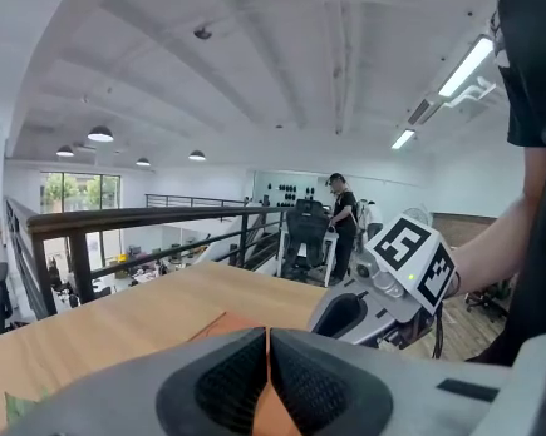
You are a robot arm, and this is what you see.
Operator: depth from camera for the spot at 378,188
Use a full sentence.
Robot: The estimated depth of the spot at 378,188 from the camera is 16.2 ft.
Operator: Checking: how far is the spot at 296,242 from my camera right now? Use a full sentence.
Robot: The range from the camera to the spot at 296,242 is 7.7 ft.
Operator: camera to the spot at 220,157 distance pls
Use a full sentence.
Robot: The spot at 220,157 has a depth from the camera of 20.0 ft.
